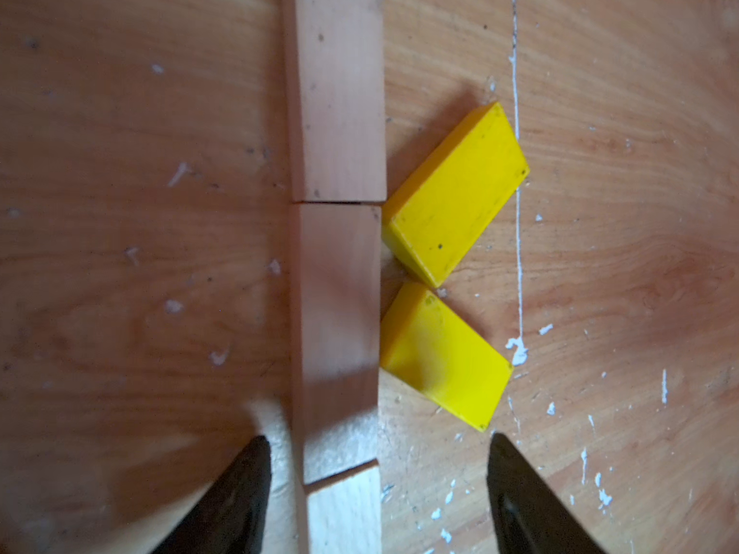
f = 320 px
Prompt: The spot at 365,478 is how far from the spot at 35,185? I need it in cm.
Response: About 11.1 cm

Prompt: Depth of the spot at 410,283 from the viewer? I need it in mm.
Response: About 114 mm

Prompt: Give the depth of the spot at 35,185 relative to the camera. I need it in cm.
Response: About 7.1 cm

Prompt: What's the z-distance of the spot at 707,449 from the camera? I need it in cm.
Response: About 30.4 cm

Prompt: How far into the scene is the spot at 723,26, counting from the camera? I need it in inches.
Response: About 8.4 in

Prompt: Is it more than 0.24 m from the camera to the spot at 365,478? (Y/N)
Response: N

